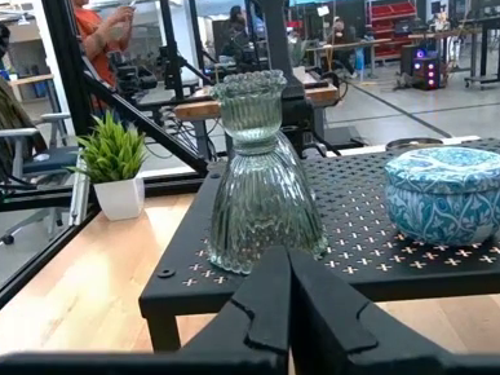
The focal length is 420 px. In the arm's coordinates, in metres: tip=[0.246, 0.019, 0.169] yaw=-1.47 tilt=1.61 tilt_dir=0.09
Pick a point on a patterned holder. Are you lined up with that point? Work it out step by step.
Patterned holder: at (448, 182)
Where the gripper would land, going straight down: below the image
Offset right in the image ~ 0.079 m
Offset up in the image ~ 0.086 m
Image right, in the arm's axes = (cos(yaw), sin(yaw)) = (cos(-1.47), sin(-1.47)) = (0.101, -0.995)
Image up, in the arm's axes = (-sin(yaw), cos(yaw)) = (0.995, 0.101)
Move = offset right * image right + offset up * image up = 0.079 * (0.101, -0.995) + 0.086 * (0.995, 0.101) = (0.094, -0.070) m
New position = tip + move = (0.246, 0.019) + (0.094, -0.070) = (0.340, -0.051) m
Length of the move = sqrt(0.094**2 + (-0.070)**2) = 0.117 m
Lined up (within 0.02 m)? 0.117 >= 0.02, so no
